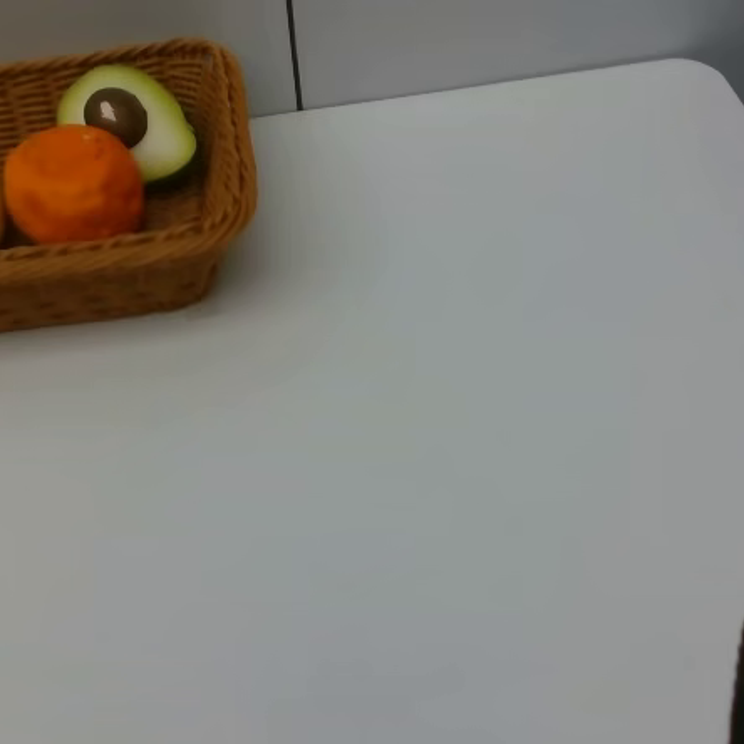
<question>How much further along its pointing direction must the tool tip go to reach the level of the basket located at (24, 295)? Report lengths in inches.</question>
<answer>15.6</answer>
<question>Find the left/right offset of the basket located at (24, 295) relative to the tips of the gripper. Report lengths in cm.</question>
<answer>left: 14.5</answer>
